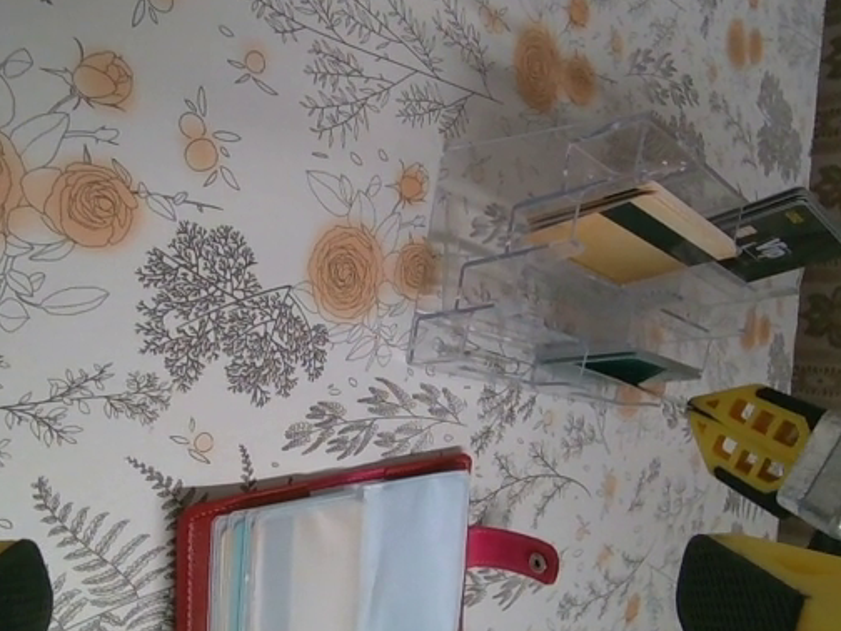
<question>If a laser dot intended for the black card near [781, 234] fell on the tan-gold card near [626, 236], would the dot be off to the right or left of where it should be?
(A) left
(B) right</question>
<answer>A</answer>
<question>If a spotlight sweeping sideways lit the tan-gold card near [626, 236] first and then the black card near [781, 234], which way was it moving, right or left?
(A) right
(B) left</question>
<answer>A</answer>
